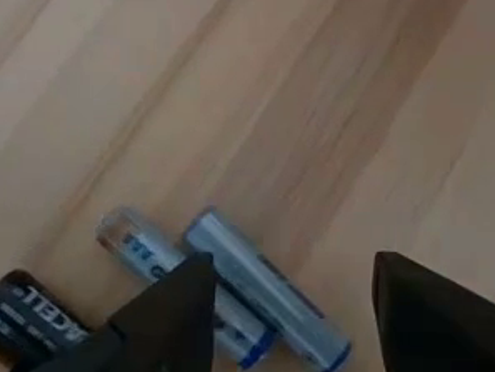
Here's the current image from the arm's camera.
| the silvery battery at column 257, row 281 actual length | 1.7 inches |
